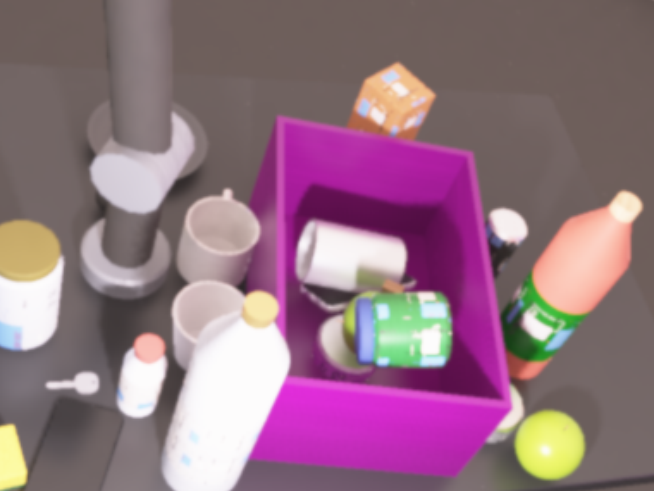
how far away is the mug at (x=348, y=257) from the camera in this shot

47 in

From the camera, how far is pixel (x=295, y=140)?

49 in

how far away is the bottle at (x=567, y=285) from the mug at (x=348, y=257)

10 in

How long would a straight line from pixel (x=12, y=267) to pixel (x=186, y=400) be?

9 in

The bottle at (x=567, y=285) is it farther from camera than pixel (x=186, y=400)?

yes

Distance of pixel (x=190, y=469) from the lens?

41 in

